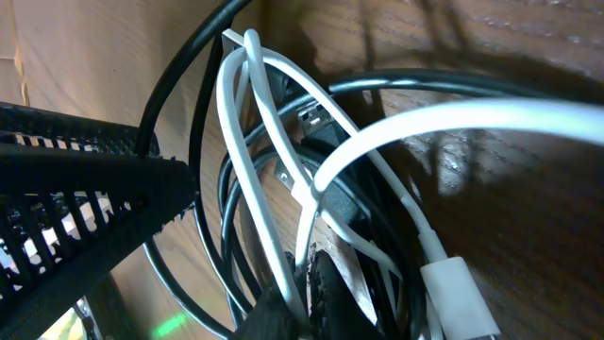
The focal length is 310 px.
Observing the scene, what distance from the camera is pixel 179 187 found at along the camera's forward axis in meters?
0.107

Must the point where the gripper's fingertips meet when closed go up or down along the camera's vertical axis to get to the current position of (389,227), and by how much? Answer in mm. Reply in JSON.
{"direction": "up", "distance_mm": 20}

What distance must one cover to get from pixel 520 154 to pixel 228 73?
66 millimetres

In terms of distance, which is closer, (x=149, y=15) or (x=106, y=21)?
(x=149, y=15)

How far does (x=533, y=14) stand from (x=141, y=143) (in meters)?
0.134

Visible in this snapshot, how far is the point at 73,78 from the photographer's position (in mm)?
316

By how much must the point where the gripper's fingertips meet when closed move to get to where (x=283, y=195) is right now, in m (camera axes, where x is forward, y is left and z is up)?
(0.023, 0.006, 0.024)

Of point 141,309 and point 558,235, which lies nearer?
point 558,235

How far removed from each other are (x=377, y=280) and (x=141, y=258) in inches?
9.82

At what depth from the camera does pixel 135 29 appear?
0.183m

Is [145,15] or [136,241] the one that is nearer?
[136,241]

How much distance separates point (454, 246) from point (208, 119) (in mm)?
115

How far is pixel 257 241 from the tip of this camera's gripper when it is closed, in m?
0.046

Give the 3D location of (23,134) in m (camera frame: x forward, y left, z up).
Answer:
(0.127, 0.116, 0.014)

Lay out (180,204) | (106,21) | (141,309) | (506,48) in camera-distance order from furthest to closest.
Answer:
(141,309) → (106,21) → (180,204) → (506,48)

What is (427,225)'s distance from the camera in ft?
0.249

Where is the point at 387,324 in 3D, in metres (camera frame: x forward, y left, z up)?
(0.084, -0.024, -0.043)

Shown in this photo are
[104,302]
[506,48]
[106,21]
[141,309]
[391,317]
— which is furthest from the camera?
[104,302]

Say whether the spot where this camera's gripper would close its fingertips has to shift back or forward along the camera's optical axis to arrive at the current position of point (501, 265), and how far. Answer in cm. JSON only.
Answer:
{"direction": "back", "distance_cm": 2.6}

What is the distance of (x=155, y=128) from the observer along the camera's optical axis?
0.622ft

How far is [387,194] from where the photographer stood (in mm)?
84

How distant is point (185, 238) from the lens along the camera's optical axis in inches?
7.47

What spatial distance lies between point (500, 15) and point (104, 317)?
42.8cm

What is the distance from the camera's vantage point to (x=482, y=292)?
0.073 metres

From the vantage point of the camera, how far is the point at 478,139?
0.219 feet

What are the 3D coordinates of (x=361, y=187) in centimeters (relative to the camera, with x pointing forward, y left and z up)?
(8.2, -1.7, -0.5)

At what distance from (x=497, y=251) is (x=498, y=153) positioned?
2.3 cm
